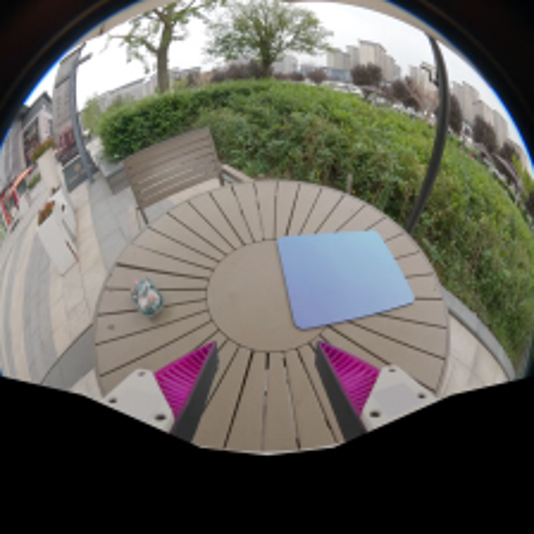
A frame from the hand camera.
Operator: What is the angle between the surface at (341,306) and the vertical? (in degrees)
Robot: 88
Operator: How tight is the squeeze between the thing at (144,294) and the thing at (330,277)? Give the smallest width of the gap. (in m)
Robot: 0.230
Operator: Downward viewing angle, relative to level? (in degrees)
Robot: 51
